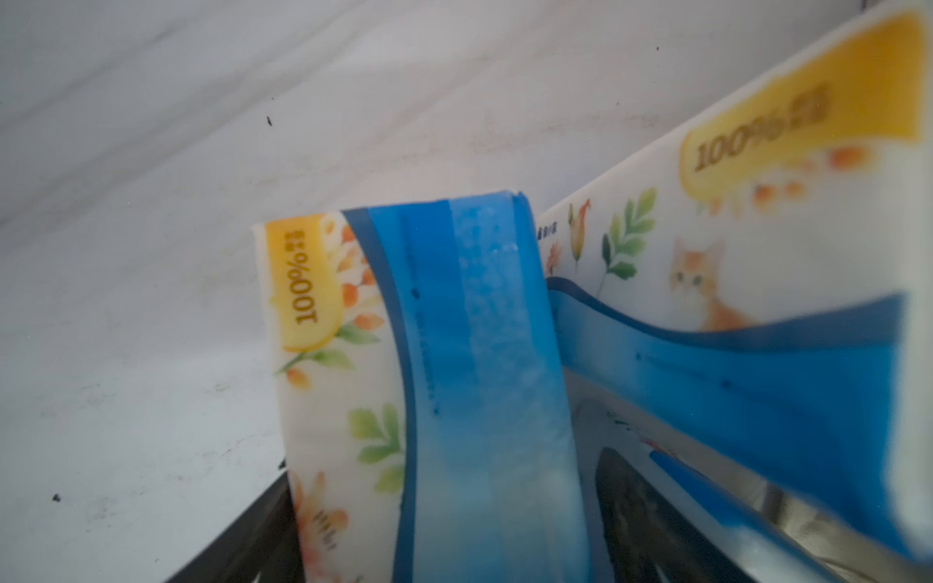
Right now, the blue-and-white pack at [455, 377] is 39 millimeters from the gripper tips.
